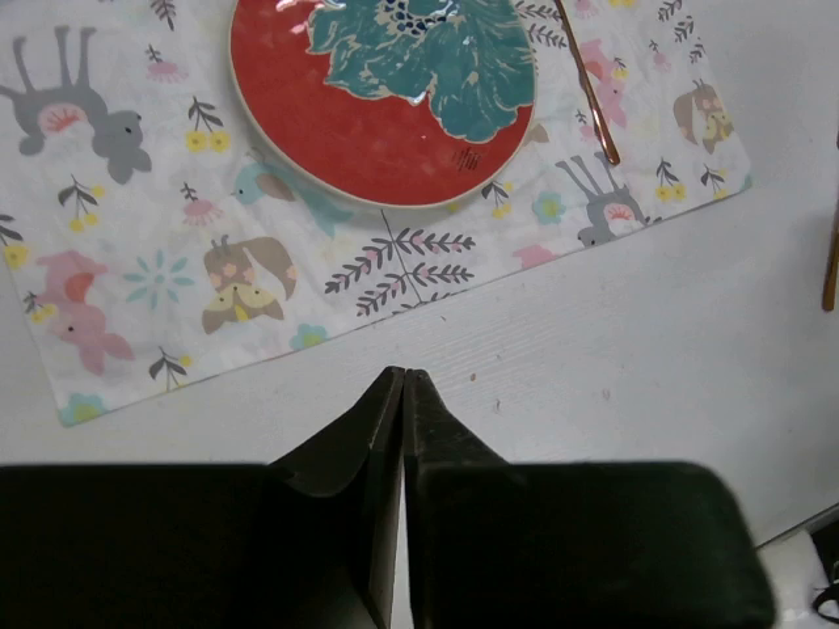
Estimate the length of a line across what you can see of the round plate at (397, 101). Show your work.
Actual span ≈ 20.1 cm
Edge pixels: (244, 103), (532, 103)
Apparent span = 532 - 244 = 288 px
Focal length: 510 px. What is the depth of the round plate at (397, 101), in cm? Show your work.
Distance from the camera = focal length · actual span / apparent span = 510 · 20.1 / 288 = 35.6 cm
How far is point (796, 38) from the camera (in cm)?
47.8
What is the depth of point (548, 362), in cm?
38.2
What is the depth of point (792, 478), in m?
0.426
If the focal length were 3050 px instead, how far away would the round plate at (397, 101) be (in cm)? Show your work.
Distance from the camera = focal length · actual span / apparent span = 3050 · 20.1 / 288 = 212.9 cm
